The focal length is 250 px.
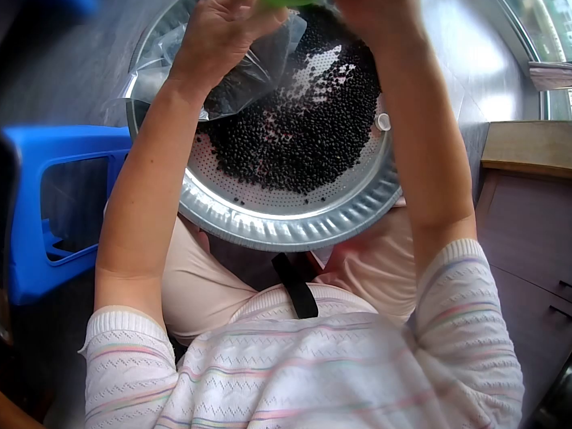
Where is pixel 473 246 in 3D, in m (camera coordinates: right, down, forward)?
(0.177, 0.032, 0.182)

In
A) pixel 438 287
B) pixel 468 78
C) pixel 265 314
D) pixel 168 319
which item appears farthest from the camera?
pixel 468 78

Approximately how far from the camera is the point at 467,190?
0.196m

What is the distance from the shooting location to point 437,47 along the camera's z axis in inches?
29.70

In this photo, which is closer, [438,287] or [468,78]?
[438,287]

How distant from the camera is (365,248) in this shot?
438mm

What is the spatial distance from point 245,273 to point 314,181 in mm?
466

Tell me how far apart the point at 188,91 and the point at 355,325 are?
10.80 inches

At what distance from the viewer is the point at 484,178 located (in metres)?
0.941

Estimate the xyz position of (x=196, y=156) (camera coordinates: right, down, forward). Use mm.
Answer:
(-142, -93, 370)

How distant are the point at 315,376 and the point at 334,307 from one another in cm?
18.9

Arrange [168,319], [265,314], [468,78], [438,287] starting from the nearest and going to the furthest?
[438,287]
[168,319]
[265,314]
[468,78]

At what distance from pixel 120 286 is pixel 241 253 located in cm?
57.3

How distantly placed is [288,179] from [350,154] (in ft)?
0.390

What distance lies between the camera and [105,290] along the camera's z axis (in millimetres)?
180

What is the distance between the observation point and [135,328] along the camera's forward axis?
159mm

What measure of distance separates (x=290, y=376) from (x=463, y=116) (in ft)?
3.992

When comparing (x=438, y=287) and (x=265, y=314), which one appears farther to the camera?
(x=265, y=314)

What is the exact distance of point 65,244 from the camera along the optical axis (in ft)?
1.931

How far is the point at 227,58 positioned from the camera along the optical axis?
16.7 centimetres

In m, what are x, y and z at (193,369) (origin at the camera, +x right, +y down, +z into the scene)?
(-0.080, 0.143, 0.182)

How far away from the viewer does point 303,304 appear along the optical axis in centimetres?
34.7
